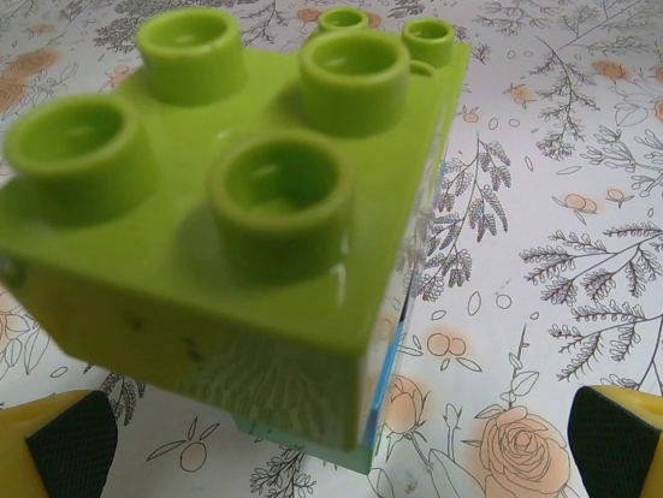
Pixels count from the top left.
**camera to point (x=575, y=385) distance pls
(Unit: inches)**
6.1 inches

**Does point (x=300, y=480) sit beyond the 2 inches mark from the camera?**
yes

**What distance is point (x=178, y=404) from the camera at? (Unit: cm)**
15.2 centimeters

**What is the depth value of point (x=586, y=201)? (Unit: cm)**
20.9 centimeters

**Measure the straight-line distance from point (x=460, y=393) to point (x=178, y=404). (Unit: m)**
0.092 meters

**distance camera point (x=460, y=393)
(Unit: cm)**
15.3 centimeters

